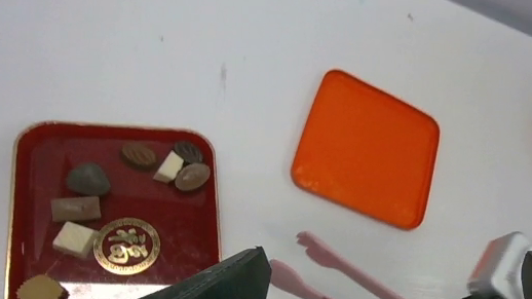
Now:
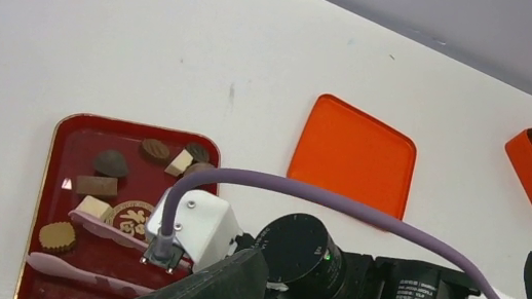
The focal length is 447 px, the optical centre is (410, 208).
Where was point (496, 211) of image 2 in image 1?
[529, 195]
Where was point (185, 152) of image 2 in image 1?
[173, 154]
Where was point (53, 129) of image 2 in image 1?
[14, 145]
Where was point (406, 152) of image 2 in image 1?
[427, 133]
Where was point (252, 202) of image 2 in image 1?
[253, 208]
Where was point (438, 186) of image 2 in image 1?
[464, 171]
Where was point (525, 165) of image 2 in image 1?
out of view
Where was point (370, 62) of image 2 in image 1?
[385, 25]
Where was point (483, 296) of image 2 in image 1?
moved
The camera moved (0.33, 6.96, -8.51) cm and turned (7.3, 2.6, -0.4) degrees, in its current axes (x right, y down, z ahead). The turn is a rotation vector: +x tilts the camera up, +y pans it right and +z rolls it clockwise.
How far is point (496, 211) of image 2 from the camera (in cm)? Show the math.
Same point in image 1: (529, 195)
Lens distortion: small
Without the rotation = (529, 195) rotated by (-7.3, -2.6, 0.4) degrees = (508, 253)
Parallax in y = 253 − 211 = 42 px
Pixels from centre = 253 − 208 = 45 px
Depth = (focal length × move down − pixels from centre × move ahead) / parallax = (447 × 6.96 − 45 × (-8.51)) / 42 = (3111.12 − (-382.95)) / 42 = 3494.07 / 42 = 83.2 cm
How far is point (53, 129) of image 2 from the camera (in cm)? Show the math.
Same point in image 1: (14, 145)
Lens distortion: too large to triangulate
Estimated depth ≈ 47.4 cm
